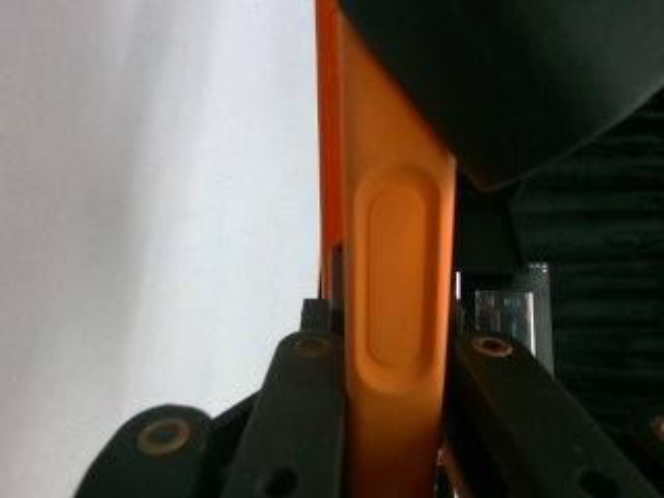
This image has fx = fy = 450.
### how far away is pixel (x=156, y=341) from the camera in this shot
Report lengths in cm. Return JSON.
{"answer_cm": 19.8}

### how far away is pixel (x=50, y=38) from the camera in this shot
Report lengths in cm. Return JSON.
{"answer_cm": 13.9}

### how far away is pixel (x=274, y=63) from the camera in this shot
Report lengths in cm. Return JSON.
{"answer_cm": 34.0}

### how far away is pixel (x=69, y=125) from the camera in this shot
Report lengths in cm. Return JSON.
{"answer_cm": 14.7}

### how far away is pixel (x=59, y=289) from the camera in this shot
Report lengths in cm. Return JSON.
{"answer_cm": 14.6}

